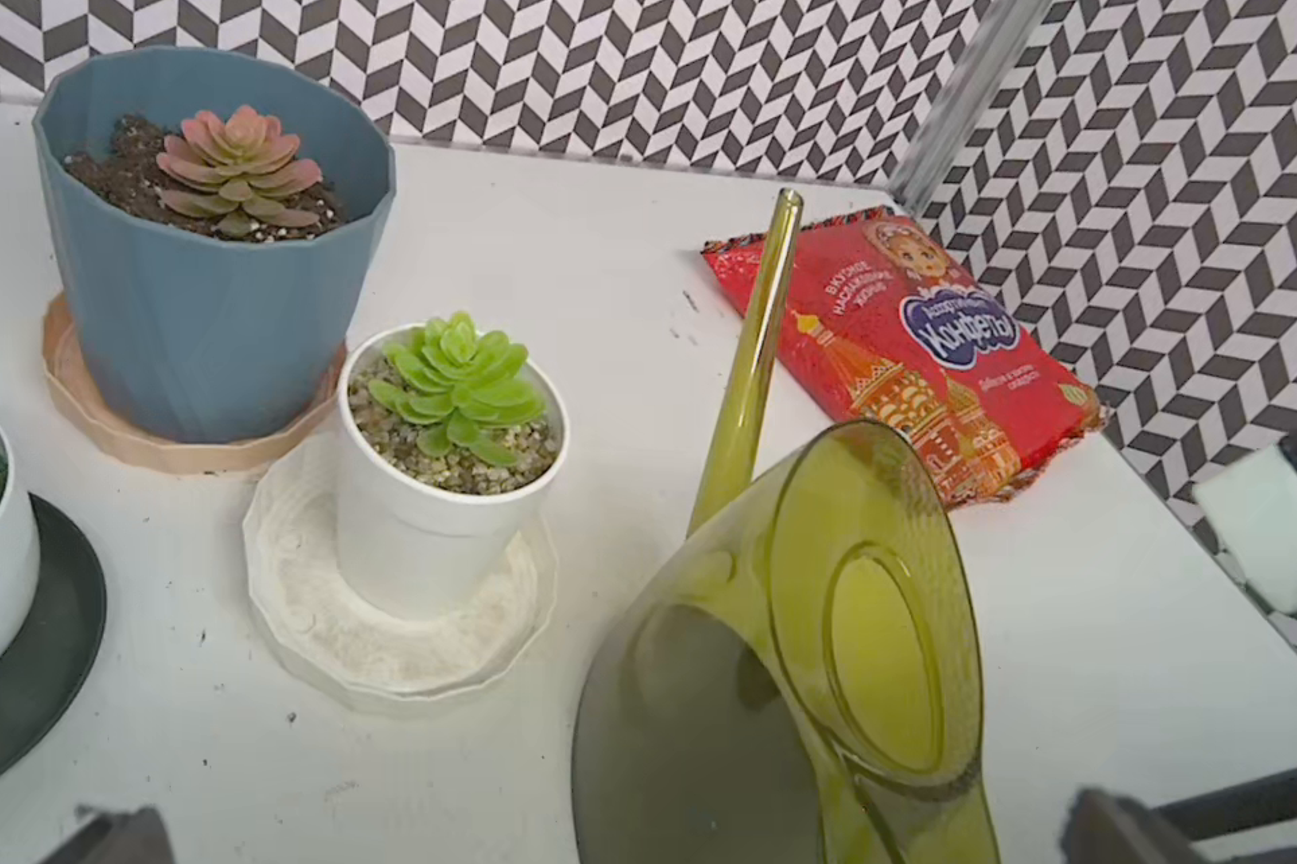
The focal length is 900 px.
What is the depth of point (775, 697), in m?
0.264
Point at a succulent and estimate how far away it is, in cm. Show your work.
Pixel: (233, 160)
Edge pixels: (176, 179), (315, 163)
Span in pixels = sqrt((315 - 176)**2 + (179 - 163)**2) = 140 px
Actual span ~ 5.9 cm
Depth = focal length * actual span / span in pixels = 900 * 5.9 / 140 = 37.9 cm
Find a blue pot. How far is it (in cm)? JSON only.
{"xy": [206, 323], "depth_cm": 36.3}
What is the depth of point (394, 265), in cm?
57.6
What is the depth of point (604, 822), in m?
0.333
